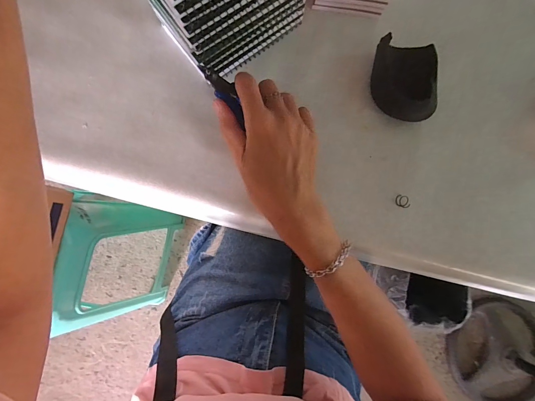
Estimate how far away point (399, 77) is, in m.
0.290
